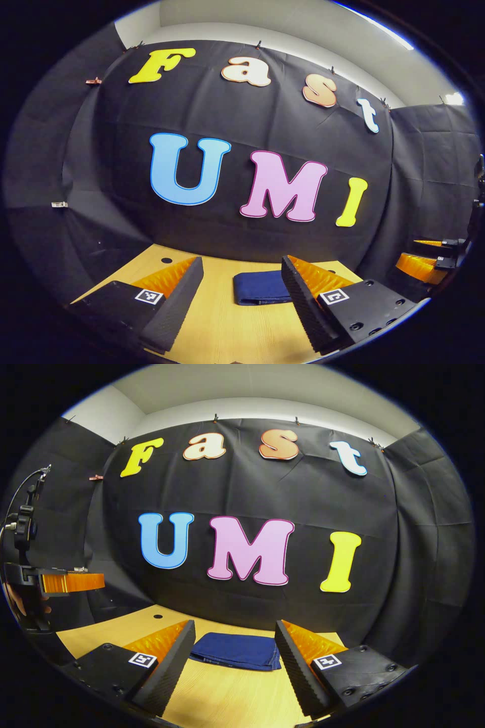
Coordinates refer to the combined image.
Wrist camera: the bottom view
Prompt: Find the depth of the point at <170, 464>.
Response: About 75.2 cm.

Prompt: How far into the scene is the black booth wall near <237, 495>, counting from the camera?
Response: I'd estimate 70.3 cm.

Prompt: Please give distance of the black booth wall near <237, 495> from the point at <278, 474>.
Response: Looks like 23.2 cm.

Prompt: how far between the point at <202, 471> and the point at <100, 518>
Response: They're about 81.2 cm apart.

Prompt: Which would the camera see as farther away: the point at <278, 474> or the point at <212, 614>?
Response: My answer is the point at <212, 614>.

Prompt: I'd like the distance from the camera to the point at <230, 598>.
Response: 73.3 cm, roughly.

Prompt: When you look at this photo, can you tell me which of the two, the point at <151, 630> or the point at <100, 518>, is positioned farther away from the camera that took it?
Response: The point at <100, 518> is further.

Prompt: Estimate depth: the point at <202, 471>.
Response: Looks like 72.9 cm.

